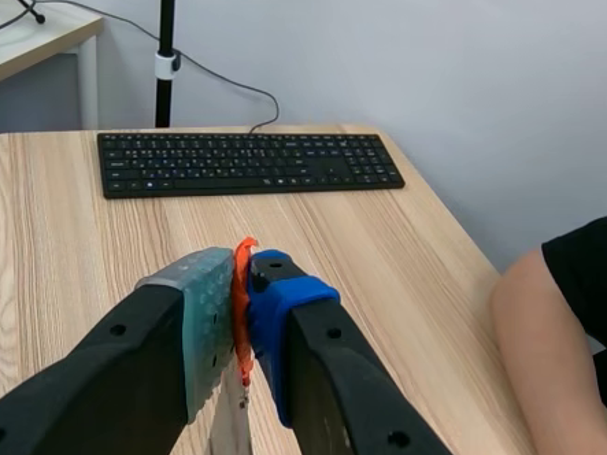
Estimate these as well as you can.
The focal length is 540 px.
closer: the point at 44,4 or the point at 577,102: the point at 577,102
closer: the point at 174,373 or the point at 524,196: the point at 174,373
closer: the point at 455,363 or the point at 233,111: the point at 455,363
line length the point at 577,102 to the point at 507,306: 0.324 m
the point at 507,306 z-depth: 0.588 m
